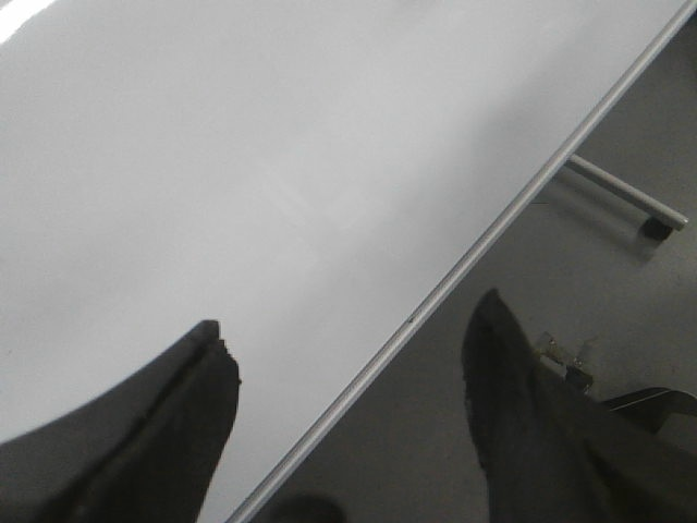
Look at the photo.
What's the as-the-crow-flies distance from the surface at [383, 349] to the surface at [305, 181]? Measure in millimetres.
approximately 157 mm
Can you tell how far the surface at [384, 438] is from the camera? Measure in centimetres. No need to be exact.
approximately 95 cm
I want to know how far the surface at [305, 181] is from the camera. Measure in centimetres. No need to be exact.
approximately 37 cm
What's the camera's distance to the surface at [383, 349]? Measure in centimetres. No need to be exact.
approximately 44 cm
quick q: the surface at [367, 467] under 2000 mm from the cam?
yes
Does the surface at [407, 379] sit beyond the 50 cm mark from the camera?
yes
